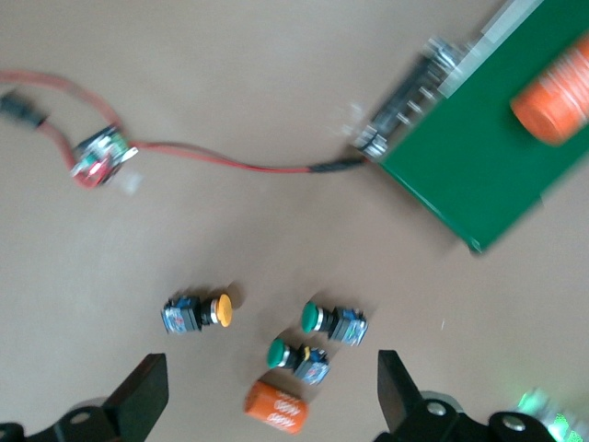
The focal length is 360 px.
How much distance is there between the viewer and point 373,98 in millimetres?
367

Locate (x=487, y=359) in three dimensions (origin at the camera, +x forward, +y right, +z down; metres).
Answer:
(0.507, 0.272, 0.193)

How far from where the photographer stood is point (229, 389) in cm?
50.8

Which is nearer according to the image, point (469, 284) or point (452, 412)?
point (452, 412)

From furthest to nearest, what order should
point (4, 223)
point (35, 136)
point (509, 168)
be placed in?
point (4, 223) → point (35, 136) → point (509, 168)

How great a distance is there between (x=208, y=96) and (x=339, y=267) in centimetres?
24.5

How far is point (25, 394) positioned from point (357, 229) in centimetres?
50.8

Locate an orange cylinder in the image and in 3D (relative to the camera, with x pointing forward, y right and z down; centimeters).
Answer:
(275, 409), at (47.7, -2.9, 24.8)

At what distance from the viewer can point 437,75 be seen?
1.048 feet

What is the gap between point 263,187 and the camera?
0.398 m

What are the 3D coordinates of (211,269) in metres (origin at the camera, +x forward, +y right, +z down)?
(0.434, -0.105, 0.054)

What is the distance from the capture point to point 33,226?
15.81 inches

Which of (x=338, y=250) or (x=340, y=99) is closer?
(x=340, y=99)

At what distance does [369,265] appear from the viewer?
44.2cm

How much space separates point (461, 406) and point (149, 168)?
21.83 inches

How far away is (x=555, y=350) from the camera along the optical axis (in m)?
0.507

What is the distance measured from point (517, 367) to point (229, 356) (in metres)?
0.416

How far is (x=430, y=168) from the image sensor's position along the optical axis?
329mm
